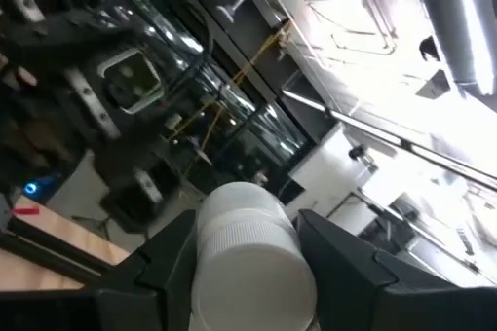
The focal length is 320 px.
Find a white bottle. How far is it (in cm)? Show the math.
Location: (247, 268)
Edges: (196, 264), (312, 273)
Size in pixels = sqrt((312 - 196)^2 + (273 - 264)^2) = 116 px
Actual size ≈ 3.1 cm
Distance = focal length * actual size / size in pixels = 320 * 3.1 / 116 = 8.6 cm
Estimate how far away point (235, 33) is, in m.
4.187
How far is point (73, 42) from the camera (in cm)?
20.2
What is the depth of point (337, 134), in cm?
442.1
